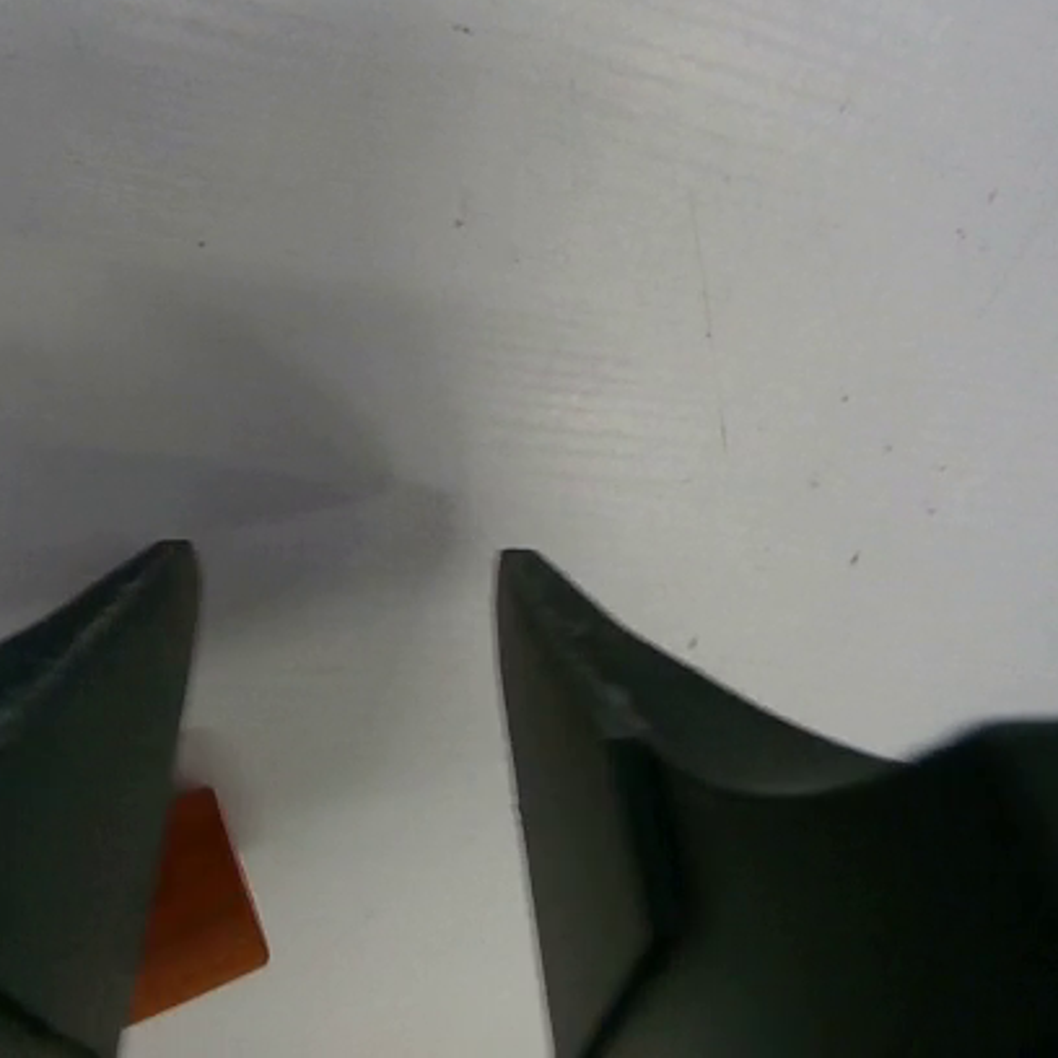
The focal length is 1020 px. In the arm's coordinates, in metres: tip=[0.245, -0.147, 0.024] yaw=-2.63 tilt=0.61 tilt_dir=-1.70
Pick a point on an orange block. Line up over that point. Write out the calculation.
Orange block: at (193, 916)
Where the gripper would land: (323, 537)
Error right in the image: about -0.029 m
Error up in the image: about -0.044 m
Image right, in the arm's axes = (cos(yaw), sin(yaw)) = (cos(-2.63), sin(-2.63)) = (-0.872, -0.490)
Image up, in the arm's axes = (-sin(yaw), cos(yaw)) = (0.490, -0.872)
Move = error right * image right + error up * image up = -0.029 * (-0.872, -0.490) + (-0.044) * (0.490, -0.872) = (0.004, 0.053) m
Target = tip + move = (0.245, -0.147) + (0.004, 0.053) = (0.249, -0.094) m
Distance to move = sqrt(0.004^2 + 0.053^2) = 0.053 m
Lined up already (within 0.02 m)? 0.053 >= 0.02, so no
